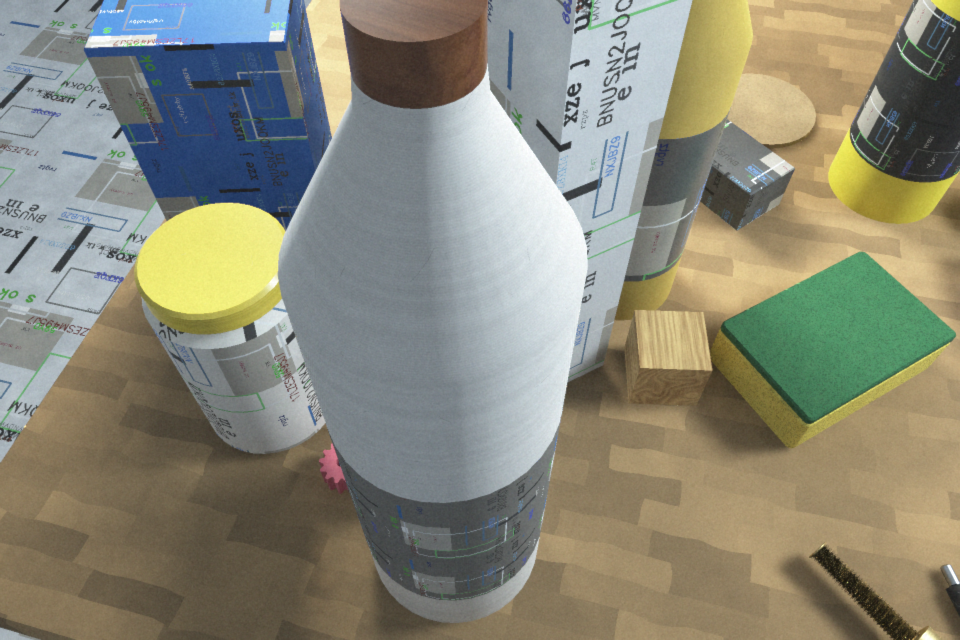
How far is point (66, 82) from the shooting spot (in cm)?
177.0

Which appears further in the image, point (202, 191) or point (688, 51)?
point (202, 191)

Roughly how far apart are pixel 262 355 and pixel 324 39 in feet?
1.32

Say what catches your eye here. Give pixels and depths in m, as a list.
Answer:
- sponge (828, 347): 0.435 m
- bottle (436, 309): 0.184 m

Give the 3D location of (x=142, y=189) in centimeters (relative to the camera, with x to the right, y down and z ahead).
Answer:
(-69.1, -26.7, 156.9)

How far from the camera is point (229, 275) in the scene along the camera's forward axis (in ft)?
1.12

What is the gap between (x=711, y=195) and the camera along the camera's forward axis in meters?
0.54

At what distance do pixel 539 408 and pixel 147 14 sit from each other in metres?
0.32

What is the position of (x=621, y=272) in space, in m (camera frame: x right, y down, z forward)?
(0.073, -0.024, 0.394)

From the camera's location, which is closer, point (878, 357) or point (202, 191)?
point (878, 357)

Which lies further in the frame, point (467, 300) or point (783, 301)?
point (783, 301)

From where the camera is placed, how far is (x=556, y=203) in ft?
0.67

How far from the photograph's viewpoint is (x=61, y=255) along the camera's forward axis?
1.47 m

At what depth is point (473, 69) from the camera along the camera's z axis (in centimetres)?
15.9

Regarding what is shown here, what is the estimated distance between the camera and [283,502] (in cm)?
41.9

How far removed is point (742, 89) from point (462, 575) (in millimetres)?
471

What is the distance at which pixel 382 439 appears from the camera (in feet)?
0.74

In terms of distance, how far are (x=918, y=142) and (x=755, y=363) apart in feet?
0.62
